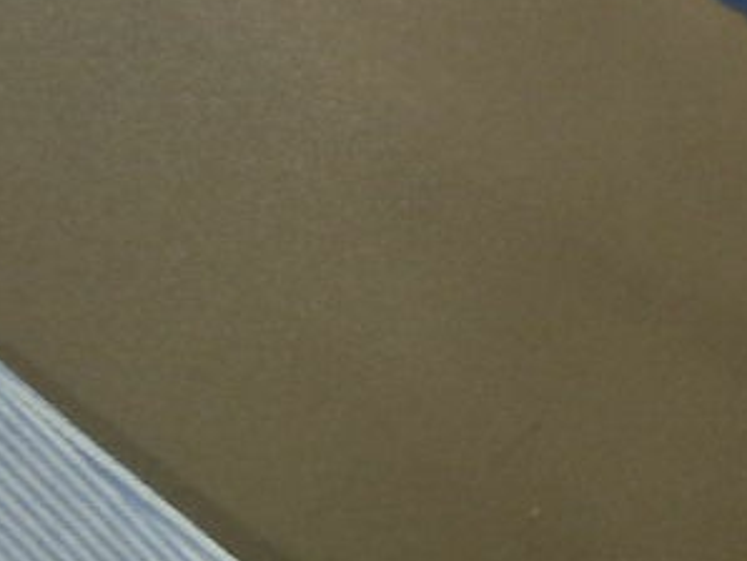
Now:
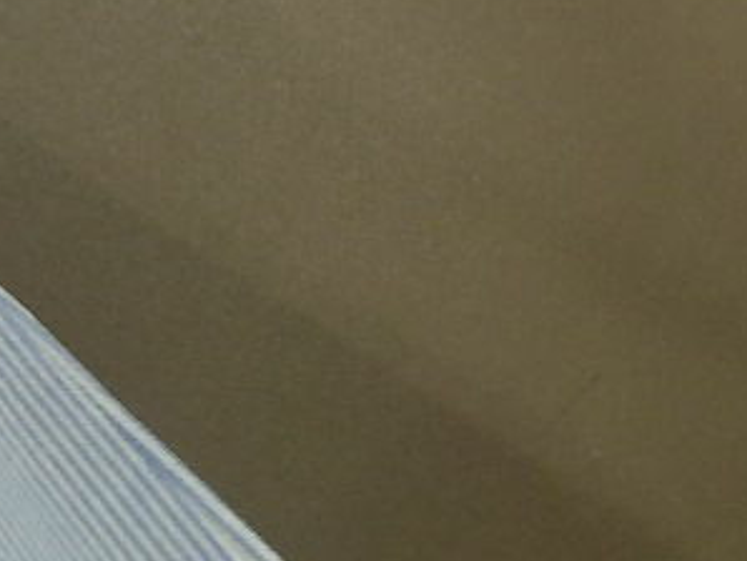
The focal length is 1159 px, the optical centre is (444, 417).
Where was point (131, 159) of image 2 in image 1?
[24, 180]
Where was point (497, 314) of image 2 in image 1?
[427, 354]
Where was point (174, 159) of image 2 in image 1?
[72, 180]
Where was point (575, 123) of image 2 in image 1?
[514, 145]
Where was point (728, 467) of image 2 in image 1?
[683, 527]
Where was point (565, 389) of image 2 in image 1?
[502, 439]
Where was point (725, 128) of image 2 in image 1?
[679, 152]
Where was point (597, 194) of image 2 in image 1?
[539, 222]
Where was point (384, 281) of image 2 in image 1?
[302, 317]
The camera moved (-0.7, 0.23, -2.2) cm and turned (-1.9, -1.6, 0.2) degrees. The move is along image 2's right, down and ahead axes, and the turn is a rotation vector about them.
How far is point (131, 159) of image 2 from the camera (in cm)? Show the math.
In image 1: (24, 180)
Lens distortion: small
Without the rotation = (24, 180) rotated by (1.9, 1.6, -0.2) degrees = (56, 144)
Disparity in x = 56 - 131 = -75 px
Pixels from centre = 56 - 444 = -388 px
Depth = (focal length × move right - pixels from centre × move ahead) / disparity = (1159 × (-0.7) - (-388) × (-2.2)) / (-75) = (-811.3 - 853.6) / (-75) = -1664.9 / (-75) = 22.2 cm
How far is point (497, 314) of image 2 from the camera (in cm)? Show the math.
In image 1: (427, 354)
Lens distortion: small
Without the rotation = (427, 354) rotated by (1.9, 1.6, -0.2) degrees = (459, 315)
Disparity in x = 459 - 497 = -38 px
Pixels from centre = 459 - 444 = 15 px
Depth = (focal length × move right - pixels from centre × move ahead) / disparity = (1159 × (-0.7) - 15 × (-2.2)) / (-38) = (-811.3 - (-33)) / (-38) = -778.3 / (-38) = 20.5 cm
